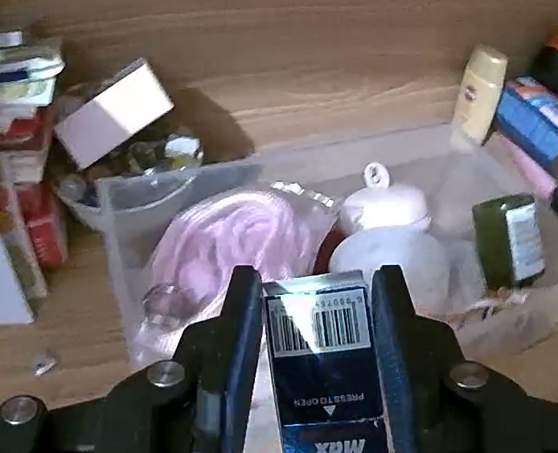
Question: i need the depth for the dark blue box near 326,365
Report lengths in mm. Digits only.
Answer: 118

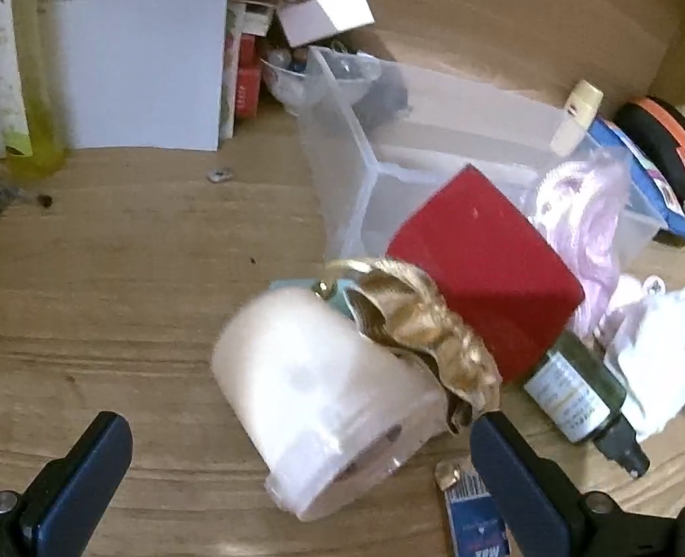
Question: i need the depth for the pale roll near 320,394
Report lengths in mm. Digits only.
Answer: 112

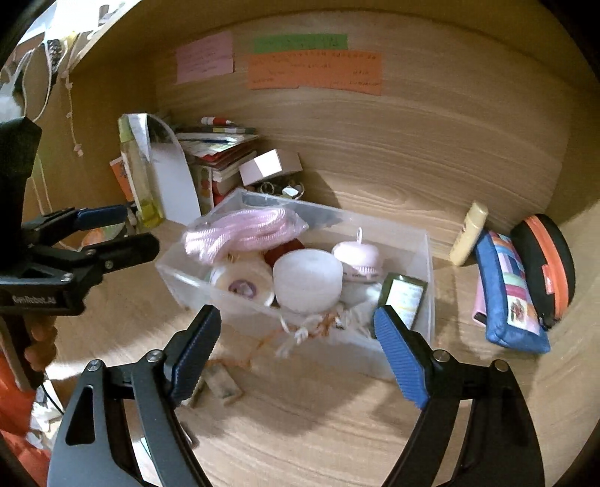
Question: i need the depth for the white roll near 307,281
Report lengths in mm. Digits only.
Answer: 195

